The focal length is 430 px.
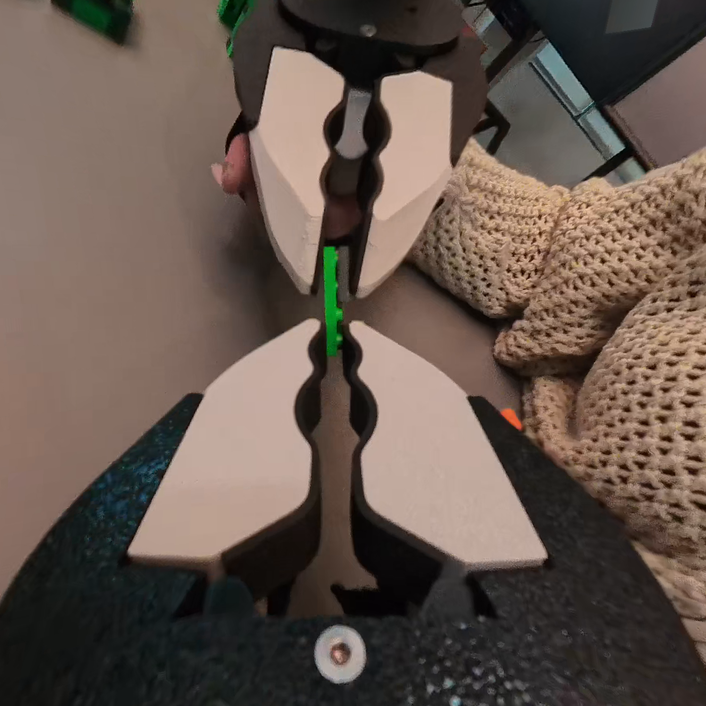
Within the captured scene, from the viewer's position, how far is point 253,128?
135 mm

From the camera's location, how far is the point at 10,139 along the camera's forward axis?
15.3 cm

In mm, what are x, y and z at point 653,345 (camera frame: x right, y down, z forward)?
(150, -4, 222)

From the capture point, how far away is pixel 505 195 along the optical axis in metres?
0.305

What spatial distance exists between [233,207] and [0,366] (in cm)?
13.6

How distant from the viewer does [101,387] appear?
0.130 m

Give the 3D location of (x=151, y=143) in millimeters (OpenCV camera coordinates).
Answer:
(-98, -101, 203)

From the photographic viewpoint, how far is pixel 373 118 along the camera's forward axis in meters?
0.152

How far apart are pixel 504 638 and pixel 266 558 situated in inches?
1.38

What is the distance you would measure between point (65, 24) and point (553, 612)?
0.970 feet

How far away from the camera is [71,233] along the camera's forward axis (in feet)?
0.493

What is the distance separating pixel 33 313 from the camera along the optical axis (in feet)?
0.419

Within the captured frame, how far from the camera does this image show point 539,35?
8.169 feet

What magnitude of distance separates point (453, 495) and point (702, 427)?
0.170m

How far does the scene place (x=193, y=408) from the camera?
9.0 cm

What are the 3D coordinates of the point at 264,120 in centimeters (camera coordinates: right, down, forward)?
(-2.9, -7.4, 13.5)
